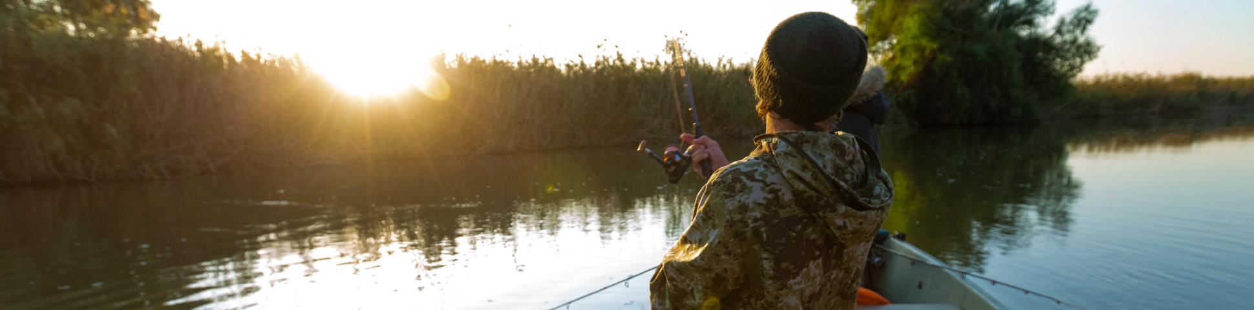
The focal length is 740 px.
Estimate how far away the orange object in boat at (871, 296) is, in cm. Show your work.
Edges: (855, 300), (890, 301)
Real span ≈ 17.6 cm
Span in pixels = sqrt((890 - 855)^2 + (301 - 300)^2) = 35 px
Distance = focal length * real span / span in pixels = 740 * 17.6 / 35 = 372.1 cm
